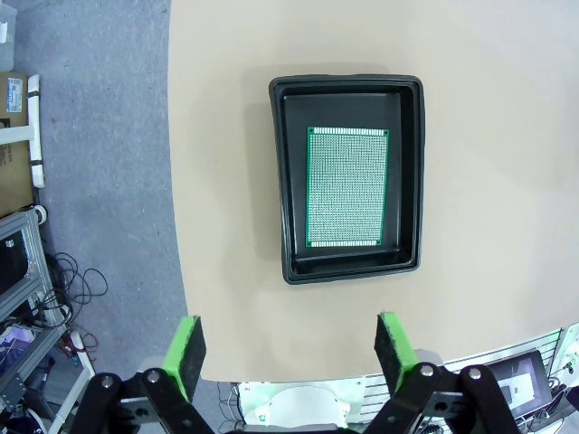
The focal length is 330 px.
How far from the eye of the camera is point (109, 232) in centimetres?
120.2

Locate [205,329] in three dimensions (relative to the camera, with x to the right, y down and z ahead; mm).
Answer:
(-96, 125, 355)

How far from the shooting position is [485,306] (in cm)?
37.5

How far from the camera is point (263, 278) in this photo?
1.116 ft

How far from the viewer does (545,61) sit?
0.925ft

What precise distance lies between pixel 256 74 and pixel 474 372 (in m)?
0.28

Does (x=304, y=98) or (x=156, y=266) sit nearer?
(x=304, y=98)

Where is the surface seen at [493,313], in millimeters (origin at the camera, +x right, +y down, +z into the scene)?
(284, 128, 381)

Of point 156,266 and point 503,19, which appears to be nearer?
point 503,19

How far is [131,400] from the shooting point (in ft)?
0.30

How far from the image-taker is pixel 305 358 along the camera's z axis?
0.38 m

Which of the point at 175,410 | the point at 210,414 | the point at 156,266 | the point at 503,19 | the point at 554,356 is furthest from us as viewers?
the point at 210,414

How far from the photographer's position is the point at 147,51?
1.01m

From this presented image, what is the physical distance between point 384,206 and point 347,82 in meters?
0.13

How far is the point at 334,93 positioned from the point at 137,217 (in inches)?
43.81

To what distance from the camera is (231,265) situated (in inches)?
13.14

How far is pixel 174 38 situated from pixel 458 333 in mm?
484

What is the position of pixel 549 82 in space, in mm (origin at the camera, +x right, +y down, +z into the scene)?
(330, -176, 290)

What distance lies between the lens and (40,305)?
1066 mm

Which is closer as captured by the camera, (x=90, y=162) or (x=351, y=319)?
(x=351, y=319)

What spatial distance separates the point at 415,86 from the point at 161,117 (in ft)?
3.40

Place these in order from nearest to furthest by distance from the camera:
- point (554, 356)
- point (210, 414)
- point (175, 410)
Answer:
1. point (175, 410)
2. point (554, 356)
3. point (210, 414)

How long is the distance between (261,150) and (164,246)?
41.64 inches
